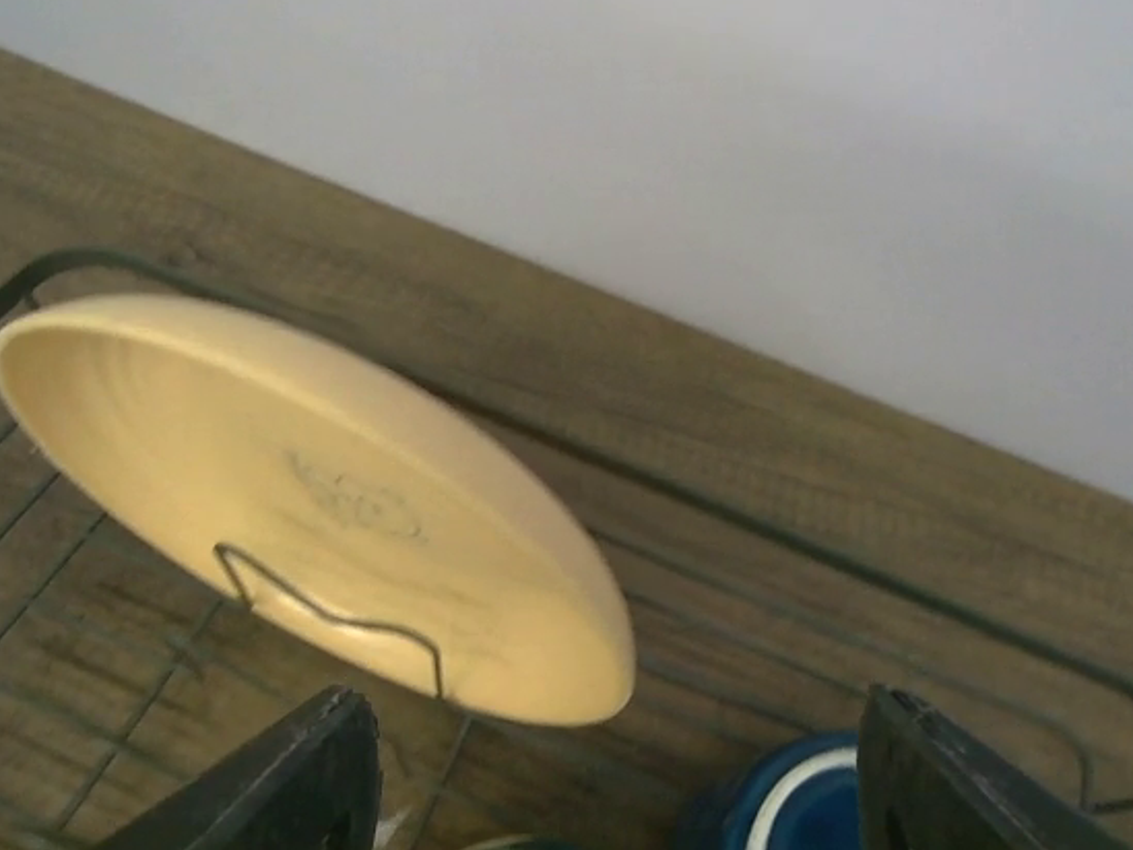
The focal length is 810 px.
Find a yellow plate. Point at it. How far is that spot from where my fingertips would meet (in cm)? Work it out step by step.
Where the fingertips would meet: pixel (620, 736), depth ≈ 9.5 cm
Yellow plate: pixel (219, 426), depth ≈ 24.7 cm
Ahead = object depth − fingertip depth = 24.7 − 9.5 = 15.2 cm
Right of the fingertips ≈ -12.1 cm
Down from the fingertips ≈ -4.0 cm
Distance = √(ahead² + right² + down²) = √(15.2² + (-12.1)² + (-4.0)²) = 19.8 cm
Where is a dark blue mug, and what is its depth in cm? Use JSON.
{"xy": [768, 848], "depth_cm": 21.6}
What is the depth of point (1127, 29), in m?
0.259
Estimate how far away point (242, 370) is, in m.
0.157
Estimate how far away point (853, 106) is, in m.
0.314
